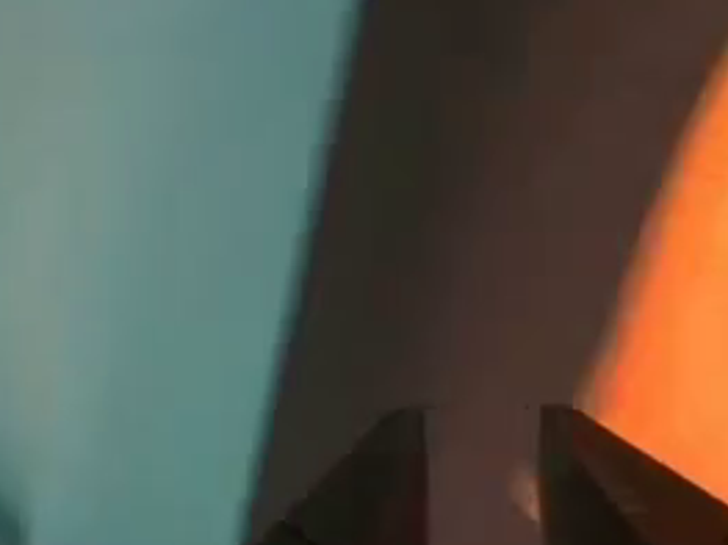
Is the spot at pixel x=336, y=264 more in the foreground than the spot at pixel x=197, y=529? Answer yes or no. Yes
Estimate depth: the spot at pixel x=161, y=330. A rough figure will do. Don't use digits. Two hundred thirty millimetres
What distance is the spot at pixel x=289, y=491 from the camera at? A rough figure will do. Don't use digits. Two hundred twenty-one millimetres
Find the distance between the spot at pixel x=289, y=491 and the spot at pixel x=280, y=283. A rough figure will do. Don't use digits. Fifty-six millimetres
distance from camera to the spot at pixel x=280, y=283? A rough figure will do. Don't use digits. Two hundred millimetres
Find out if the spot at pixel x=117, y=65 is farther than 500 millimetres from the camera
Answer yes or no. No
